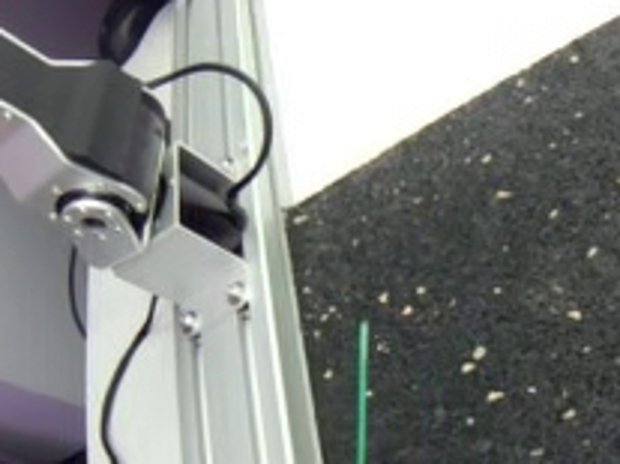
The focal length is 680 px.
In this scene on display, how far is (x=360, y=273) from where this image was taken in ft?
1.215

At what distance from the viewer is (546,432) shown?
0.869 ft

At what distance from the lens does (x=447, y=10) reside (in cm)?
43.8

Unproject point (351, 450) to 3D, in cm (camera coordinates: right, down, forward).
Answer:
(2.0, 10.8, 32.5)

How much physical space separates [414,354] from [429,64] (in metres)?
0.197

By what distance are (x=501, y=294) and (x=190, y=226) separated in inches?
7.05

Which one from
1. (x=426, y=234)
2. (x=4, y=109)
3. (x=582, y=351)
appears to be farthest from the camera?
(x=426, y=234)

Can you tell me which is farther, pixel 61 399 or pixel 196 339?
pixel 61 399

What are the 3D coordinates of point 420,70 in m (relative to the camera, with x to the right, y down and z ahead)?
(0.069, -0.105, 0.426)

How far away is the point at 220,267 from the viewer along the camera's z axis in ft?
1.280

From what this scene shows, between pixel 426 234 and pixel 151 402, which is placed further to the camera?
pixel 151 402

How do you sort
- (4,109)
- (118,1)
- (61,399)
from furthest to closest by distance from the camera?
(61,399) > (118,1) > (4,109)

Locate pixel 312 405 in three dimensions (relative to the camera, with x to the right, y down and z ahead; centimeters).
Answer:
(0.1, 9.1, 35.1)

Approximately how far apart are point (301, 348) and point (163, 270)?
3.57 inches

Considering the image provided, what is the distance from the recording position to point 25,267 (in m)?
1.443

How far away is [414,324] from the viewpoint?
1.092ft

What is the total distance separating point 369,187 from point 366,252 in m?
0.043

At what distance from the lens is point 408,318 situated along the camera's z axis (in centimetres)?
33.7

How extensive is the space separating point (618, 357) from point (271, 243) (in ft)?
0.709

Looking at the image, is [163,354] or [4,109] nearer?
[4,109]

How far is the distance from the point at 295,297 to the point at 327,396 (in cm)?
6.9

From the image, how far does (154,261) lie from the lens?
378 millimetres

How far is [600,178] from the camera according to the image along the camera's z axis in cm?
30.0
